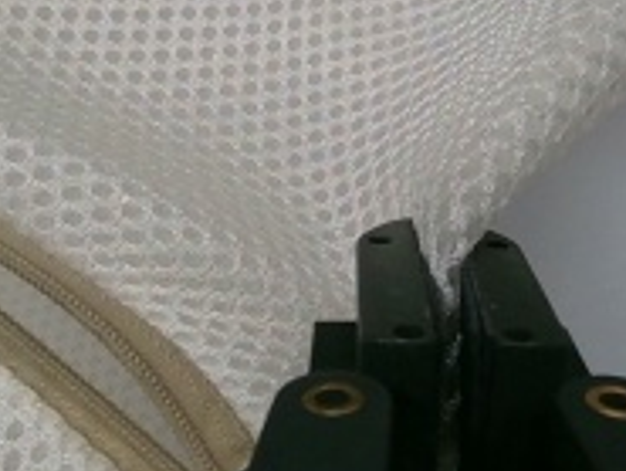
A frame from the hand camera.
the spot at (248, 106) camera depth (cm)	17
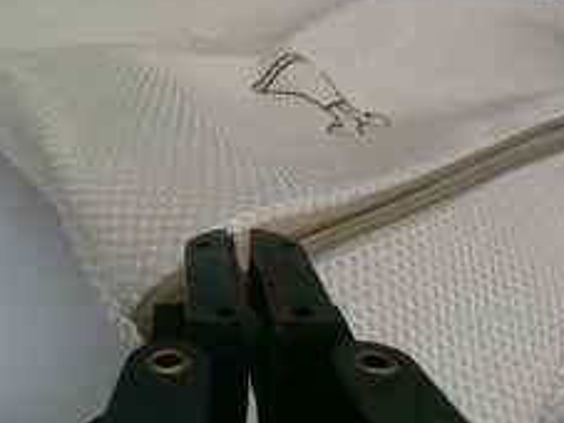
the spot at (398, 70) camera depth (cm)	37
